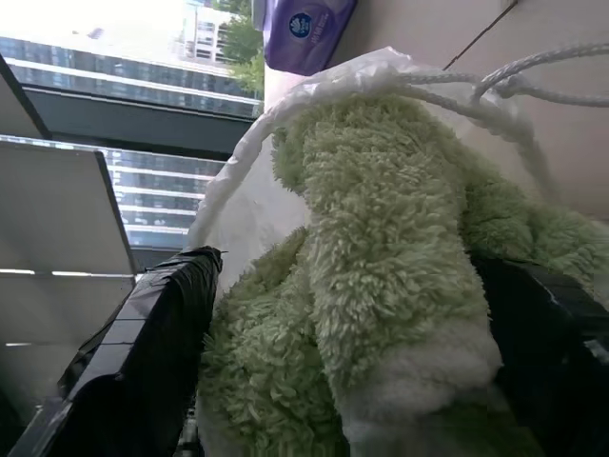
**Question:** need distance point (351, 285) to the pale green fluffy towel at pixel (381, 277)
**Answer:** 0.005 meters

**Question:** Determine the additional camera distance of point (552, 29) over the pale green fluffy towel at pixel (381, 277).
**Answer:** 0.074 meters

**Question:** From where the camera sits, does point (351, 285) lie nearer than point (311, 67)?
**Answer:** yes

**Question:** Compute the depth of point (402, 249) in camera coordinates.
**Answer:** 0.066 meters

**Question:** Tell me if point (452, 222) is nearer to the camera than 0.11 meters.
**Answer:** yes

**Question:** Is point (483, 336) more than 0.09 meters from where the picture was taken?
**Answer:** no

